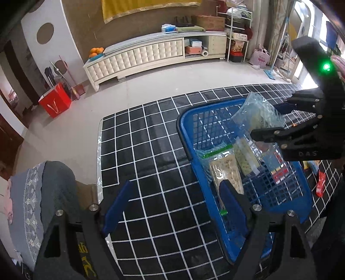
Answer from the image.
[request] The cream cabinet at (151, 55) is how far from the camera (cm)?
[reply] 117.9 centimeters
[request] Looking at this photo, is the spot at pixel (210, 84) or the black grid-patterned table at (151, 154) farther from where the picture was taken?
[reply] the spot at pixel (210, 84)
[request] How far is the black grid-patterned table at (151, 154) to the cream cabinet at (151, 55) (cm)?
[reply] 133.0 centimeters
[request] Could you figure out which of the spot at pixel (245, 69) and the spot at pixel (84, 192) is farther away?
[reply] the spot at pixel (245, 69)
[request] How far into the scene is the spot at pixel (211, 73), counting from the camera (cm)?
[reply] 125.0 centimeters
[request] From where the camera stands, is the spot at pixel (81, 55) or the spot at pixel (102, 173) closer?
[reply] the spot at pixel (102, 173)
